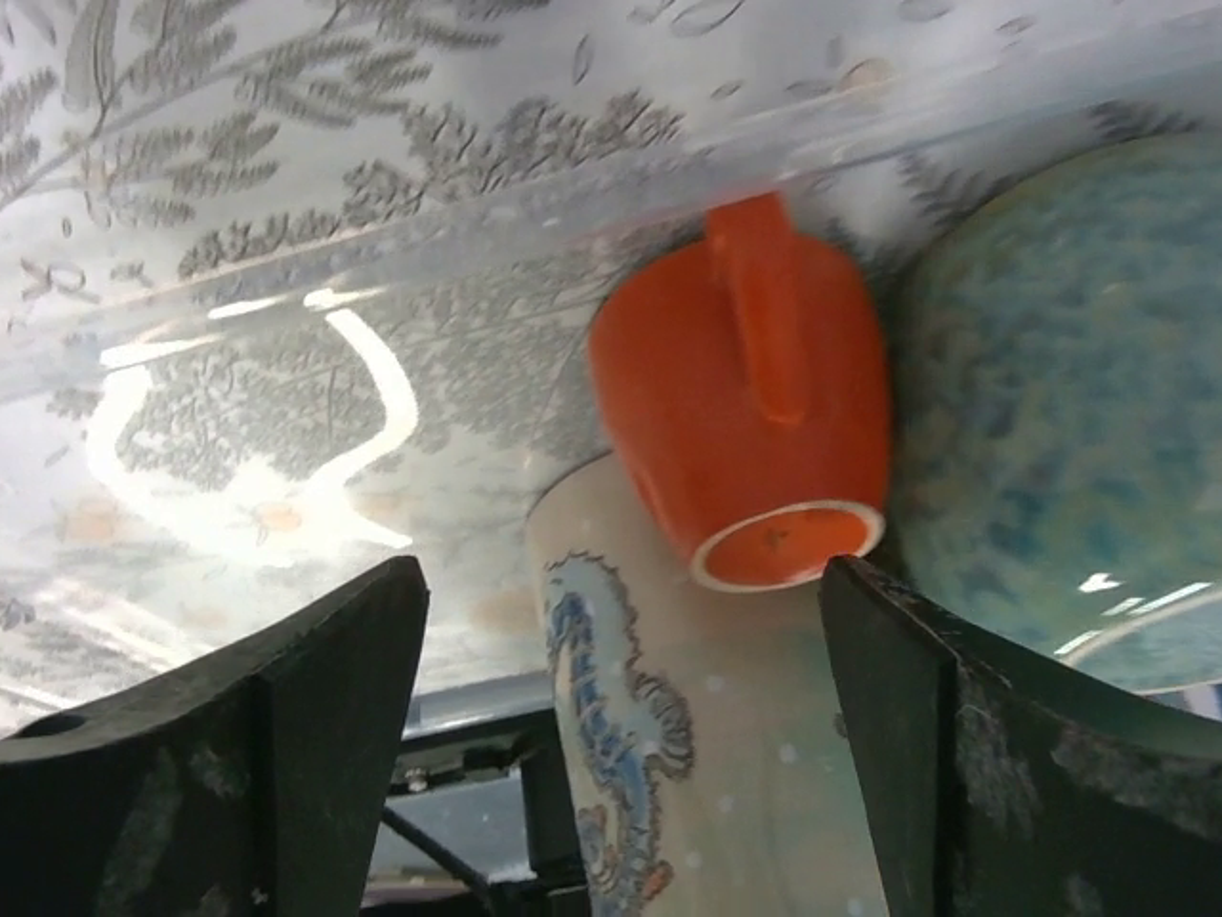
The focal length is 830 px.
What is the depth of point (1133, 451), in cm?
12.7
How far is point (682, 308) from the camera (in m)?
0.157
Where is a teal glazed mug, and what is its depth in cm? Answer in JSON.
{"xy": [1161, 319], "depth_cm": 13.0}
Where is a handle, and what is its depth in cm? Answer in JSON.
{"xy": [751, 230], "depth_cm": 14.1}
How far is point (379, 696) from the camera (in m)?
0.122
